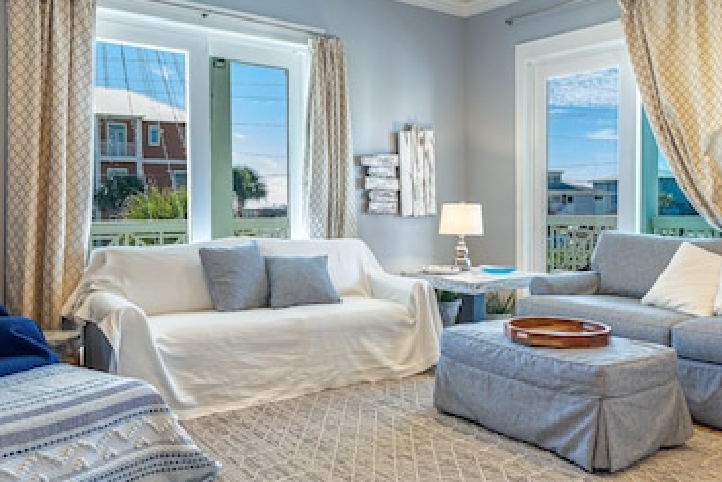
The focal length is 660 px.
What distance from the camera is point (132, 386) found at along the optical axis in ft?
7.77

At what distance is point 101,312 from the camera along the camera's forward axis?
3.27 meters

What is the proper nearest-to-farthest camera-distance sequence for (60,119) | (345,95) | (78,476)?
(78,476) → (60,119) → (345,95)

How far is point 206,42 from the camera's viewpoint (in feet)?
14.2

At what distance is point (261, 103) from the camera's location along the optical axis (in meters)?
4.65

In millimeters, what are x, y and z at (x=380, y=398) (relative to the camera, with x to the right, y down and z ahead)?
(109, 859, 3599)

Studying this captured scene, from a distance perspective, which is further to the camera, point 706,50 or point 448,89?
point 448,89

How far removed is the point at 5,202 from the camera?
3.64 meters

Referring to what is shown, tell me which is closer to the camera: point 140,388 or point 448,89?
point 140,388

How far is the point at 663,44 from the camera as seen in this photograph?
163 inches

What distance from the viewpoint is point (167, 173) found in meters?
4.24

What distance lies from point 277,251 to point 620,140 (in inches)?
98.0

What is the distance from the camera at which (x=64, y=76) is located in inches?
144

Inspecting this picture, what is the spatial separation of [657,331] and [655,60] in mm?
1895

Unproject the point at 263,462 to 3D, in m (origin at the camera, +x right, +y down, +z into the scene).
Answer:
(-0.40, 0.91, 2.73)

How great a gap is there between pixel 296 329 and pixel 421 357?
911 mm

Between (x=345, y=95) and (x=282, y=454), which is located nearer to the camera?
(x=282, y=454)

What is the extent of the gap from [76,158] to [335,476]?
2.34 metres

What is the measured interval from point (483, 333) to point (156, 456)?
1.56 meters

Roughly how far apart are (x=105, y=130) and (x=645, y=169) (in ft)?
11.5

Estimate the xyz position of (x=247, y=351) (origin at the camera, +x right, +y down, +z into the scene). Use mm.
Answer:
(-588, 577, 3475)

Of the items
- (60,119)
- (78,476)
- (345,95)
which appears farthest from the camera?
(345,95)

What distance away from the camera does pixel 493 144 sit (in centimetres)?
545
